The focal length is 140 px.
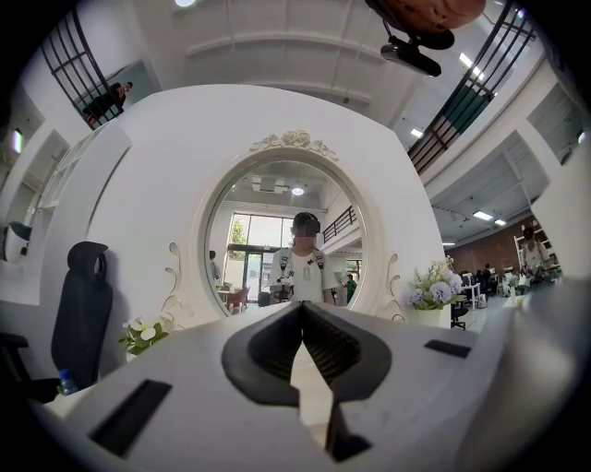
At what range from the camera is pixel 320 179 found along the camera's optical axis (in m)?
0.47

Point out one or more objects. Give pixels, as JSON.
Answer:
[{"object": "black office chair", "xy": [82, 304]}]

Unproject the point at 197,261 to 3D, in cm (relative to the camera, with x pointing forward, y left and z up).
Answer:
(27.5, 22.9, -6.1)

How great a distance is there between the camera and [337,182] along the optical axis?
1.546 feet

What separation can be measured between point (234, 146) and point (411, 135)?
5.08m

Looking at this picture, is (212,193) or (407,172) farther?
(407,172)

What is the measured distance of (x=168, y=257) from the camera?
268mm

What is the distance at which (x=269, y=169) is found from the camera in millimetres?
451

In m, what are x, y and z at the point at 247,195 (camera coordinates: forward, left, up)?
(0.416, 0.157, 0.121)

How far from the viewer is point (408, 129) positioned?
280.2 cm

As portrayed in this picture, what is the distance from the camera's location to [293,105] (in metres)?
0.61

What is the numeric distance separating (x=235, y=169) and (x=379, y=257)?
19.07 inches

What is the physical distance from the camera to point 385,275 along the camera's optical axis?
0.33m

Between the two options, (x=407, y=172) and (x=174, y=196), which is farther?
(x=407, y=172)

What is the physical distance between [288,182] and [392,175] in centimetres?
47.4

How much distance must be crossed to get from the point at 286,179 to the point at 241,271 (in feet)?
1.06

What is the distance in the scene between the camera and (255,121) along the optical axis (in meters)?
0.51

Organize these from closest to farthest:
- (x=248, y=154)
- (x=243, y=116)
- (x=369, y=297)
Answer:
(x=369, y=297), (x=248, y=154), (x=243, y=116)
